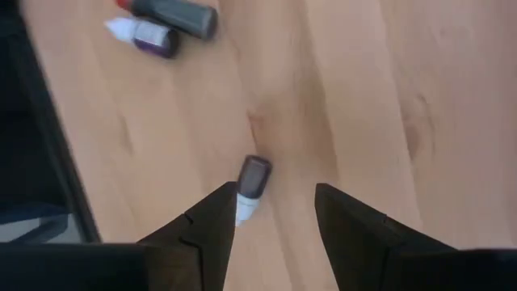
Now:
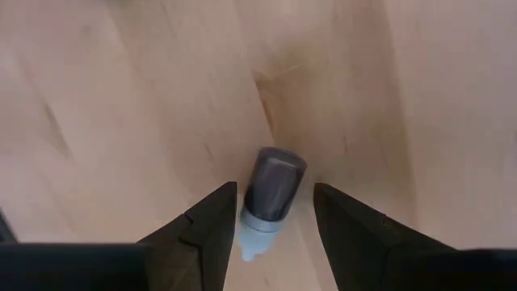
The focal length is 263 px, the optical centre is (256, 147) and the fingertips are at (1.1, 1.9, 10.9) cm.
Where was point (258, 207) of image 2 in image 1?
[243, 188]
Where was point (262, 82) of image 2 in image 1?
[252, 117]
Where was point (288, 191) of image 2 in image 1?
[260, 180]
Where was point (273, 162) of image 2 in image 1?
[253, 163]
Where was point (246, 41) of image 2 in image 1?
[244, 91]
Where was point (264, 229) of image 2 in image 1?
[247, 203]
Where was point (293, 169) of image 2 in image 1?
[263, 166]
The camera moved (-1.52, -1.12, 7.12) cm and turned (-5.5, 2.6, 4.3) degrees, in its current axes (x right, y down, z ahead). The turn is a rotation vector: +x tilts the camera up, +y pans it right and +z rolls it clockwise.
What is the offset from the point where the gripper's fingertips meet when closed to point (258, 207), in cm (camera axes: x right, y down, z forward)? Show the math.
Same point in image 1: (243, 188)
Lens distortion: small
Without the rotation = (243, 188) rotated by (5.5, -2.6, -4.3) degrees = (233, 164)
Parallax in y = 164 - 207 = -43 px
Pixels from centre = 164 - 147 = 17 px
Depth = (focal length · move down - pixels from centre · move ahead) / parallax = (263 · (-1.12) - 17 · 7.12) / (-43) = (-294.56 - 121.04) / (-43) = -415.6 / (-43) = 9.7 cm
Right of the camera = (x - centre x) · depth / focal length = (258 - 256) · 9.7 / 263 = 0.1 cm
Down from the camera = (y - centre y) · depth / focal length = (207 - 147) · 9.7 / 263 = 2.2 cm
From the fingertips = (right, down, depth) - fingertips = (0.1, 2.2, 9.7) - (1.1, 1.9, 10.9) = (-1.0, 0.3, -1.2) cm
Would closing now pinch that exact spot? yes
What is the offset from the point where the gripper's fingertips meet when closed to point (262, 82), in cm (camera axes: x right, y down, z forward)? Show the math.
Same point in image 1: (252, 117)
Lens distortion: small
Without the rotation = (252, 117) rotated by (5.5, -2.6, -4.3) degrees = (237, 92)
Parallax in x = 237 - 262 = -25 px
Pixels from centre = 237 - 256 = -19 px
Depth = (focal length · move right - pixels from centre · move ahead) / parallax = (263 · (-1.52) - (-19) · 7.12) / (-25) = (-399.76 - (-135.28)) / (-25) = -264.48 / (-25) = 10.6 cm
Right of the camera = (x - centre x) · depth / focal length = (262 - 256) · 10.6 / 263 = 0.2 cm
Down from the camera = (y - centre y) · depth / focal length = (82 - 147) · 10.6 / 263 = -2.6 cm
From the fingertips = (right, down, depth) - fingertips = (0.2, -2.6, 10.6) - (1.1, 1.9, 10.9) = (-0.9, -4.5, -0.3) cm
Would closing now pinch that exact spot? no
